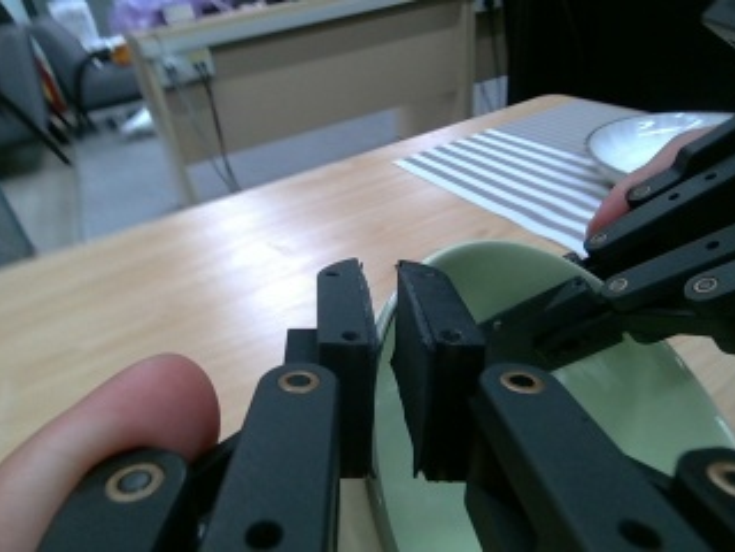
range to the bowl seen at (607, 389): 17 centimetres.
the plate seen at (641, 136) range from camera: 53 centimetres.
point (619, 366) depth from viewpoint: 17 centimetres.
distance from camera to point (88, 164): 279 centimetres.
